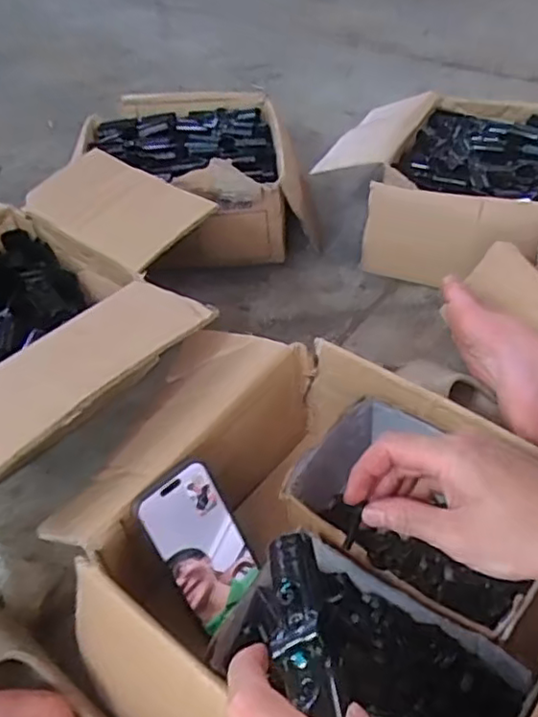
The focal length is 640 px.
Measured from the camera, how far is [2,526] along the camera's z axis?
71.0cm

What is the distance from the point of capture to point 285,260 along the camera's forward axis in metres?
0.99

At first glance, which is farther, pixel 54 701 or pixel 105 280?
pixel 105 280

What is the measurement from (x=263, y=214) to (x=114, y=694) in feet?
2.08

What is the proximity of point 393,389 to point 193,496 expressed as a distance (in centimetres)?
21.4

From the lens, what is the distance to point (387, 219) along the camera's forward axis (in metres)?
0.88

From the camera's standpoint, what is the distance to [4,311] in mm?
773

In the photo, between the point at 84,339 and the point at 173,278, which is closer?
the point at 84,339

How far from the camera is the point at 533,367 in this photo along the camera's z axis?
631mm

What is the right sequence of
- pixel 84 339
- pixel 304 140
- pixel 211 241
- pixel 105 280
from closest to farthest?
1. pixel 84 339
2. pixel 105 280
3. pixel 211 241
4. pixel 304 140

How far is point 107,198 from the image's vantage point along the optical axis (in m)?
0.80

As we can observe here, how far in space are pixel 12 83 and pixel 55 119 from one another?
313mm

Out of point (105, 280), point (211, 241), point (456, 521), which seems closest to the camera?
point (456, 521)

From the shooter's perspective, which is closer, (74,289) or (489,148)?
(74,289)

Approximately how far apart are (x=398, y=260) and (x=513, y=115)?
37.6 cm

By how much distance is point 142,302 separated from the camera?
26.81 inches

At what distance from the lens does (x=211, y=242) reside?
0.94 m

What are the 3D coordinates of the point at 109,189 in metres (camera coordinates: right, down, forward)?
(-0.203, -0.217, 0.818)

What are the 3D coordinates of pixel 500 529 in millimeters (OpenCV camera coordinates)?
(127, 93, 345)

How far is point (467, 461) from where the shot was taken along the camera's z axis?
361 mm

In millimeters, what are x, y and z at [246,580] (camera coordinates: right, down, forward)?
(-19, 193, 561)

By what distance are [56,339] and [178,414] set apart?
15.3cm

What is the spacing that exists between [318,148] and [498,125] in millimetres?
438
